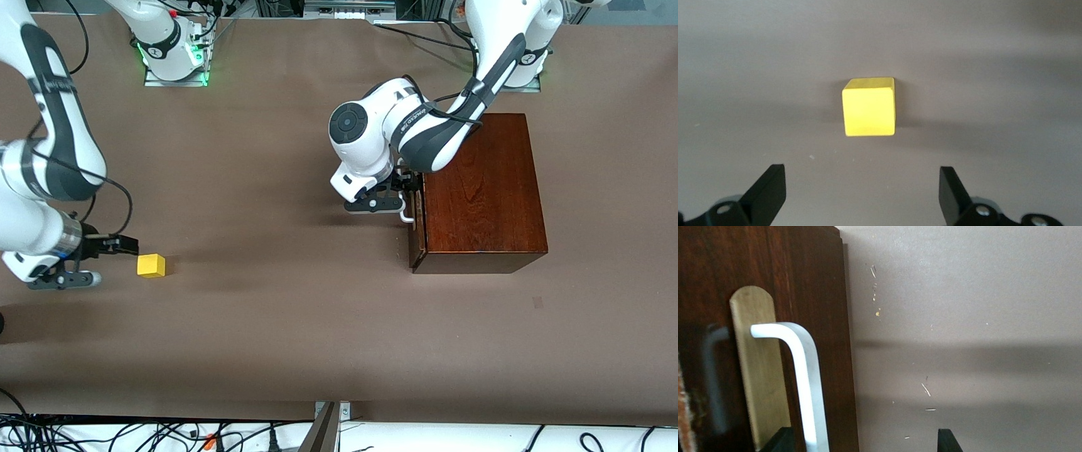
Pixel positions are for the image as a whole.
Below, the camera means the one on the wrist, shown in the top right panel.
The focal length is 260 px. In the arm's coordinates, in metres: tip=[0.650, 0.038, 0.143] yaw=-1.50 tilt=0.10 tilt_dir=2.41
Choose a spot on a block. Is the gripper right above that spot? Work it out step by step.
Block: at (869, 106)
Spot straight below the gripper: (876, 120)
Gap right in the picture ≈ -0.007 m
Gap up in the picture ≈ 0.015 m
Picture right, in the arm's axes = (cos(yaw), sin(yaw)) = (cos(-1.50), sin(-1.50)) = (0.071, -0.997)
Picture up, in the arm's axes = (-sin(yaw), cos(yaw)) = (0.997, 0.071)
Move = gap right * picture right + gap up * picture up = -0.007 * (0.071, -0.997) + 0.015 * (0.997, 0.071) = (0.014, 0.008) m
Goal = tip + move = (0.650, 0.038) + (0.014, 0.008) = (0.664, 0.046) m
Length of the move = sqrt(0.014^2 + 0.008^2) = 0.016 m
Lined up (within 0.02 m)? 0.016 < 0.02, so yes
